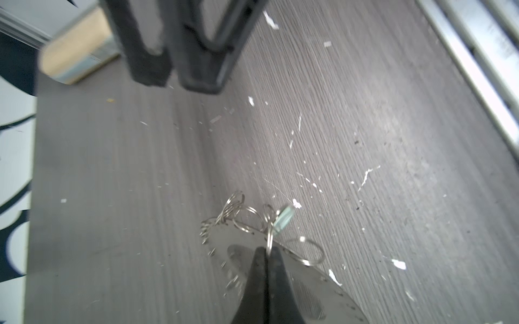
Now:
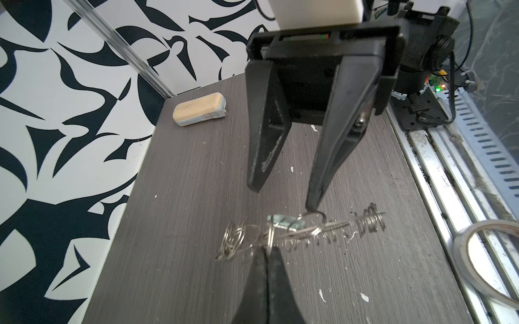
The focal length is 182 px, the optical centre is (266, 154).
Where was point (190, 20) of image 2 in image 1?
out of view
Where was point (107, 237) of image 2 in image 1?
[15, 275]
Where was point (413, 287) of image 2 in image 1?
[473, 230]
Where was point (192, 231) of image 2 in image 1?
[129, 236]
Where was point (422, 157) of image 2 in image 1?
[461, 17]
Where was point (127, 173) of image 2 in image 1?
[14, 179]
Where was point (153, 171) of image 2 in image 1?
[52, 165]
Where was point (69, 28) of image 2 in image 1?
out of view
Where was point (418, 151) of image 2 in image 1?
[450, 9]
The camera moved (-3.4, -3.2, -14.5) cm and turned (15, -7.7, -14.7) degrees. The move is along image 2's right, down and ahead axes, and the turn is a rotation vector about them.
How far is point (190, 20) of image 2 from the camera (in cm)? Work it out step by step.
Same point in image 1: out of view, so can't triangulate
Depth by eye: about 56.4 cm
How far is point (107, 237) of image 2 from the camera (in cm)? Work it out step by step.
Same point in image 1: (15, 275)
Lens distortion: small, but non-square pixels can throw off triangulation
Depth by eye: about 50.2 cm
